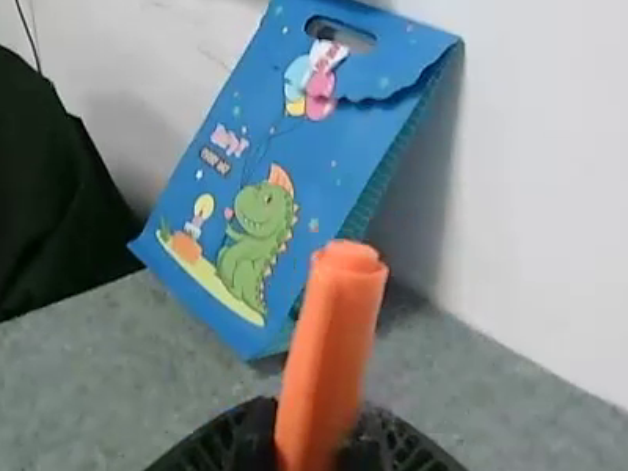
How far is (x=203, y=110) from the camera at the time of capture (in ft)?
2.668

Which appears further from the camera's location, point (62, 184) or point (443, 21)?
point (62, 184)

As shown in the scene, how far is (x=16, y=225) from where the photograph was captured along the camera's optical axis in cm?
72.2

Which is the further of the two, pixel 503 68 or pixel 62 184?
pixel 62 184

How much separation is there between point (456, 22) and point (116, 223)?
434 mm

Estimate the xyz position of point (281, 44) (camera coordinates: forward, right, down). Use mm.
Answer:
(570, -25, -149)

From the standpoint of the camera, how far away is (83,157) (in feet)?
2.494

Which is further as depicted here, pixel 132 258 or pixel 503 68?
pixel 132 258

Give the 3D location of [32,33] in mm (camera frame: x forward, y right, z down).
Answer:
(1166, -438, -313)

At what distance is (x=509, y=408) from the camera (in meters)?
0.461

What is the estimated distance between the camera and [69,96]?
3.692 ft

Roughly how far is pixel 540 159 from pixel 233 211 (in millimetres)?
231

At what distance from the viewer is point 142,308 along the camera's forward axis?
1.878ft

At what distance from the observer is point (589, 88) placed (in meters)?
0.412

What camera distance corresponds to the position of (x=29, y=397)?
487 millimetres

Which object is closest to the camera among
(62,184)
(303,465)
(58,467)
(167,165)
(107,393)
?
(303,465)

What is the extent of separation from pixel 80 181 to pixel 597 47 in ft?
1.731

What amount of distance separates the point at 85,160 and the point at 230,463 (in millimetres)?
700

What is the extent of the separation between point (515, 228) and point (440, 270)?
88 mm

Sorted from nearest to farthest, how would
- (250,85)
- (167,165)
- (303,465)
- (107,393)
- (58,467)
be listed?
1. (303,465)
2. (58,467)
3. (107,393)
4. (250,85)
5. (167,165)

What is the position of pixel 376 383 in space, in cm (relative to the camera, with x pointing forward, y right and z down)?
(48.6, 4.3, 10.3)

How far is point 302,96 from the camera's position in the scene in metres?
0.535

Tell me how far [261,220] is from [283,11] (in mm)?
180
